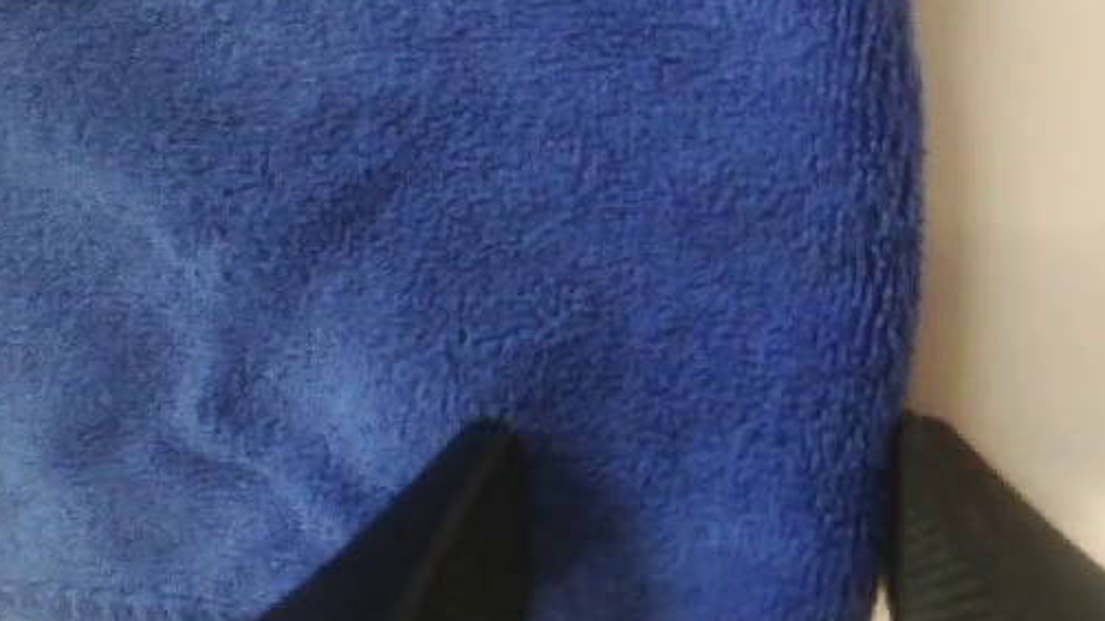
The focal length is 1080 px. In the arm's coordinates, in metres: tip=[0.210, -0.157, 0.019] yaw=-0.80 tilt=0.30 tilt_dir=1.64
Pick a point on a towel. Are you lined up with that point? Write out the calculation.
Towel: at (432, 126)
Where the gripper would land: (704, 497)
Gap right in the picture ≈ -0.033 m
Gap up in the picture ≈ 0.041 m
Picture right, in the arm's axes = (cos(yaw), sin(yaw)) = (cos(-0.80), sin(-0.80)) = (0.697, -0.717)
Picture up, in the arm's axes = (-sin(yaw), cos(yaw)) = (0.717, 0.697)
Move = gap right * picture right + gap up * picture up = -0.033 * (0.697, -0.717) + 0.041 * (0.717, 0.697) = (0.006, 0.052) m
New position = tip + move = (0.210, -0.157) + (0.006, 0.052) = (0.216, -0.105) m
Distance to move = sqrt(0.006^2 + 0.052^2) = 0.052 m
Lined up (within 0.02 m)? 0.052 >= 0.02, so no
